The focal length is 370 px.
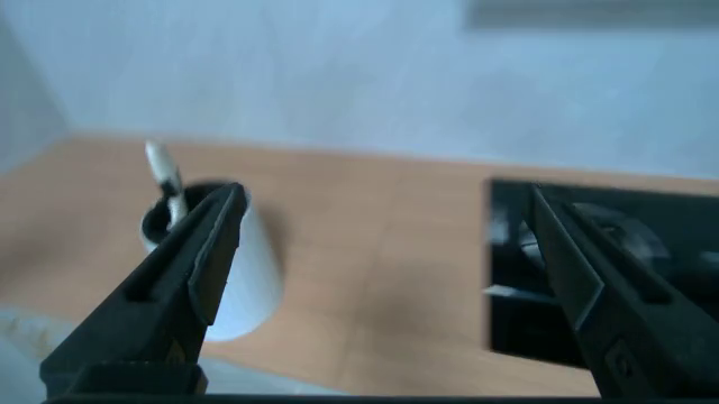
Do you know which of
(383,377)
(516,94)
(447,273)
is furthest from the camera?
(516,94)

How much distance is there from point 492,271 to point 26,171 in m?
1.22

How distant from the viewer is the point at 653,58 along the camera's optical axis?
66.1 cm

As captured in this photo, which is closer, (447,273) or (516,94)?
(447,273)

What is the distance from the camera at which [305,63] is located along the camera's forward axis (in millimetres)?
826

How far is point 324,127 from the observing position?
3.024 ft

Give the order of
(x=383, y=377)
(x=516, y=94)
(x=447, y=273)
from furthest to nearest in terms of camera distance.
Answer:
(x=516, y=94)
(x=447, y=273)
(x=383, y=377)

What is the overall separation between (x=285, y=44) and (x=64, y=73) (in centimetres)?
69.6

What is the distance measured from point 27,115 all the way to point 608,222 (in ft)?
4.83

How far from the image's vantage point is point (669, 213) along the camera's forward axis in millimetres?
670

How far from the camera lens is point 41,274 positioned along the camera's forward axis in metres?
0.69

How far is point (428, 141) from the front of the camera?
87.4cm

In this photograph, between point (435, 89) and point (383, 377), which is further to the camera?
point (435, 89)

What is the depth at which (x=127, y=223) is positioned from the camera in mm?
780

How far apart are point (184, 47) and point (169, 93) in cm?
15.5

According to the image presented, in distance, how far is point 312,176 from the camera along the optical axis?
2.797 feet

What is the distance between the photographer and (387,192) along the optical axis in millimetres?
789

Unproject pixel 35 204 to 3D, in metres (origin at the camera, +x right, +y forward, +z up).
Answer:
(-0.770, 0.871, -0.010)

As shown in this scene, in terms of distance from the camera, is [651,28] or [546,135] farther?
[546,135]

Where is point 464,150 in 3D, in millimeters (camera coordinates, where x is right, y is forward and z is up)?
(256, 866, 118)

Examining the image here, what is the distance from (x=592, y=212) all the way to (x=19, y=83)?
4.787ft

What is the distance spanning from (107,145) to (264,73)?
1.888 ft

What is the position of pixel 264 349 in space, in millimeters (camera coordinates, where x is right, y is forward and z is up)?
(-134, 531, -217)
